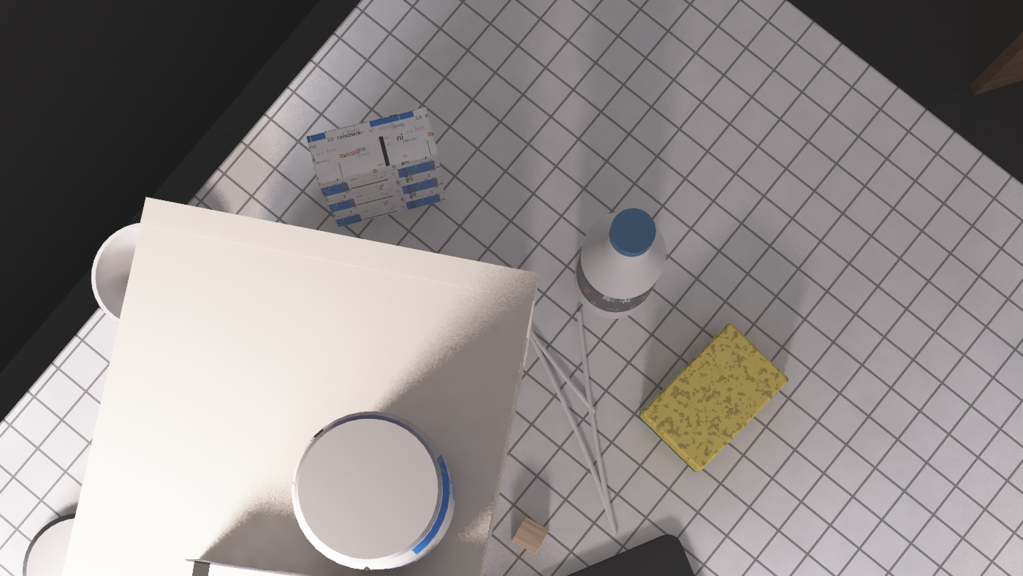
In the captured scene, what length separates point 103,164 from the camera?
81.41 inches

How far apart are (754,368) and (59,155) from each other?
81.7cm

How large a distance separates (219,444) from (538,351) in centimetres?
44.4

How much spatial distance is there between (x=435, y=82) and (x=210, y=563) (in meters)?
0.59

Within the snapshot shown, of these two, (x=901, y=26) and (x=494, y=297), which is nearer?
(x=494, y=297)

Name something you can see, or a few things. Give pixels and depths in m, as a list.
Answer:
- box (378, 167): 1.334 m

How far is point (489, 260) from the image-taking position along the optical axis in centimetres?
150.2

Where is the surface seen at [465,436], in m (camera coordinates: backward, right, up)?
(-1.088, -0.026, -0.084)

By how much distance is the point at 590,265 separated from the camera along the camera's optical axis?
4.437ft

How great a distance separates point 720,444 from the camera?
4.747 feet

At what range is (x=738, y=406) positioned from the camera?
1451mm

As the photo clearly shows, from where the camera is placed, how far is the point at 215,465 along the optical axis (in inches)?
42.72

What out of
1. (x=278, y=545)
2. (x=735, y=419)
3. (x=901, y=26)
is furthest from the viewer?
(x=901, y=26)

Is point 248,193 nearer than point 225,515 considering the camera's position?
No

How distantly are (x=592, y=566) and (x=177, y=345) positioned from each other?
1.574ft

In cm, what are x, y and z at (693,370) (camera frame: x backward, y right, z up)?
(-145.5, 13.8, -6.3)

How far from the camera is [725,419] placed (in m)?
1.45

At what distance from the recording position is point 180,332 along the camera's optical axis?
1095mm
